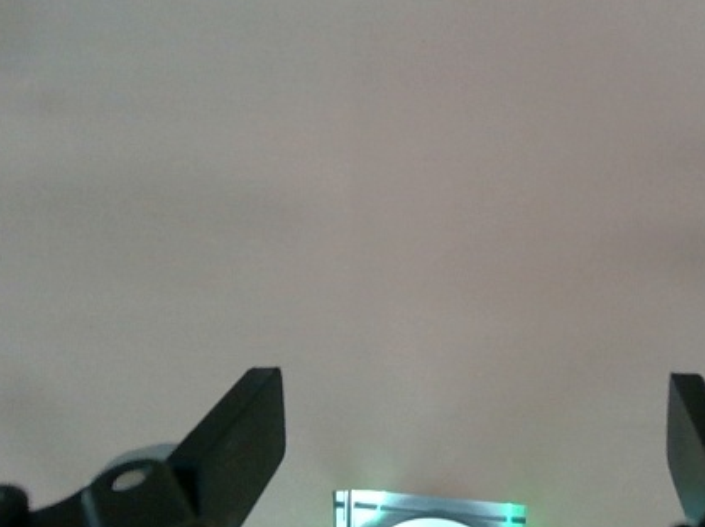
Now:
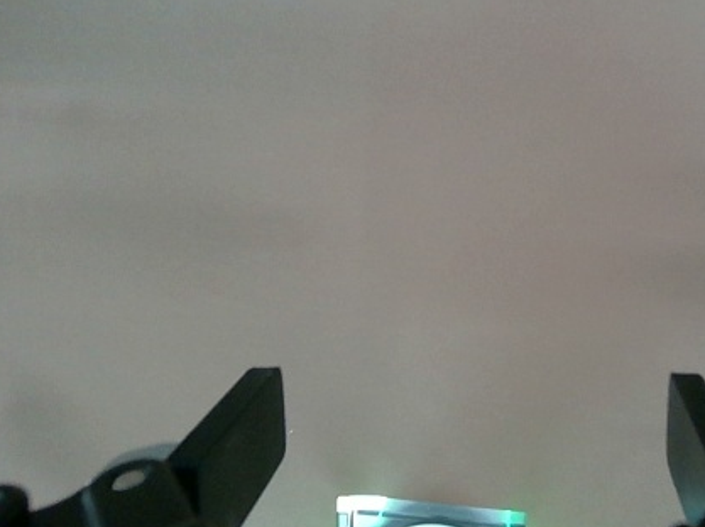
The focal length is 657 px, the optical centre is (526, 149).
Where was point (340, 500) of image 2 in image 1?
[337, 494]
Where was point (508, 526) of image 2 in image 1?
[508, 518]
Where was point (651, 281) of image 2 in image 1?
[653, 270]
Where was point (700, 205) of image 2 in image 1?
[704, 191]
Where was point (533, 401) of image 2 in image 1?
[532, 393]
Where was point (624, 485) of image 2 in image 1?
[627, 477]
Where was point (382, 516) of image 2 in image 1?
[380, 509]
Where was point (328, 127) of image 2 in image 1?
[312, 115]
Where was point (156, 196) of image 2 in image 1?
[136, 189]
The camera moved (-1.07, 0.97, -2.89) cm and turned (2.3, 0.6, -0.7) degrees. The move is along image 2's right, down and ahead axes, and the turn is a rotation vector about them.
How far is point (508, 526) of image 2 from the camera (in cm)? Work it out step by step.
Same point in image 1: (508, 518)
Lens distortion: small
With the camera's turn undone = (508, 518) rotated by (-2.3, -0.6, 0.7) degrees = (496, 553)
Disparity in y = 553 - 526 = 27 px
Pixels from centre = 553 - 149 = 404 px
Depth = (focal length · move down - pixels from centre · move ahead) / disparity = (657 · 0.97 - 404 · (-2.89)) / 27 = (637.29 - (-1167.56)) / 27 = 1804.85 / 27 = 66.8 cm
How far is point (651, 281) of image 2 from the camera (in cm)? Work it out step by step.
Same point in image 1: (653, 270)
Lens distortion: small
With the camera's turn undone = (653, 270) rotated by (-2.3, -0.6, 0.7) degrees = (645, 299)
Disparity in y = 299 - 281 = 18 px
Pixels from centre = 299 - 149 = 150 px
Depth = (focal length · move down - pixels from centre · move ahead) / disparity = (657 · 0.97 - 150 · (-2.89)) / 18 = (637.29 - (-433.5)) / 18 = 1070.79 / 18 = 59.5 cm
